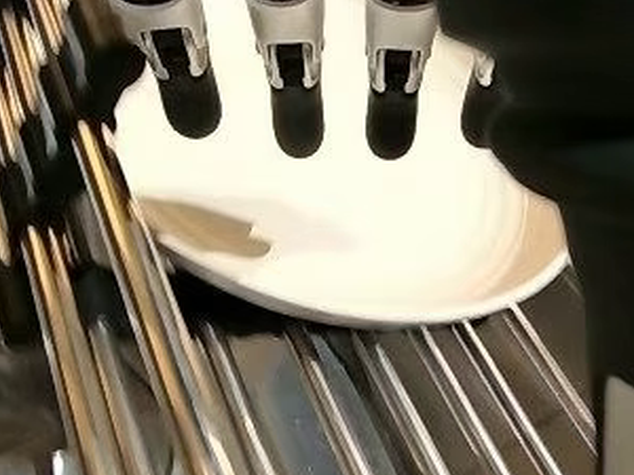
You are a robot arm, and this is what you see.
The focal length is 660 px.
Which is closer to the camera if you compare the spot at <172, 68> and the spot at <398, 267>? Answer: the spot at <172, 68>
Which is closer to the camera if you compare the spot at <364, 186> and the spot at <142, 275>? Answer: the spot at <142, 275>
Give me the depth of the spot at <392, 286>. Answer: 0.226 m
